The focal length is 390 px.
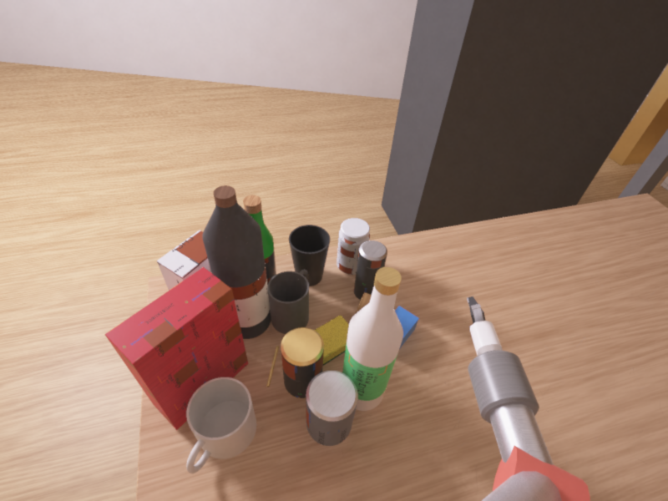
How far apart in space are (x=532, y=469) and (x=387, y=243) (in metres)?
0.64

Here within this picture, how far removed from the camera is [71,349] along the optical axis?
1361 mm

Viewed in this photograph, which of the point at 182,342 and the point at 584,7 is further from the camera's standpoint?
the point at 584,7

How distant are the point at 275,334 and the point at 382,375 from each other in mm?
256

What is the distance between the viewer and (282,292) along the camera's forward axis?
754 mm

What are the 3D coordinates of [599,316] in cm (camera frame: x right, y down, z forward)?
(55.6, 13.9, 80.5)

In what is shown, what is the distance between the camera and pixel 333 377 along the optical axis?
0.57 metres

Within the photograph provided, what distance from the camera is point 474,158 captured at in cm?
149.5

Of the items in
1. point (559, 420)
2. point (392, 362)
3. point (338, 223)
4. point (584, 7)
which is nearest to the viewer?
point (392, 362)

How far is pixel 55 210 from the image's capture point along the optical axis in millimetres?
1862

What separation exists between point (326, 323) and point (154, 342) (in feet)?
1.07

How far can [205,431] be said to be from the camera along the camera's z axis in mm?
604

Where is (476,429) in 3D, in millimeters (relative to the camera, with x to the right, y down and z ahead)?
(233, 294, 631)

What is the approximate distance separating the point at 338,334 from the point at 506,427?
14.92 inches

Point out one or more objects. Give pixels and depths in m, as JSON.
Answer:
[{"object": "can", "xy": [301, 359], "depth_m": 0.570}, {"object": "mug", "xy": [287, 292], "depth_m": 0.759}, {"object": "box", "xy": [182, 342], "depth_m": 0.508}]

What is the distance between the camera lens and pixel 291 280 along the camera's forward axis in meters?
0.73

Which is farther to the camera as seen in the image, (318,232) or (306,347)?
(318,232)

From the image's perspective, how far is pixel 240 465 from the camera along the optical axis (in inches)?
22.72
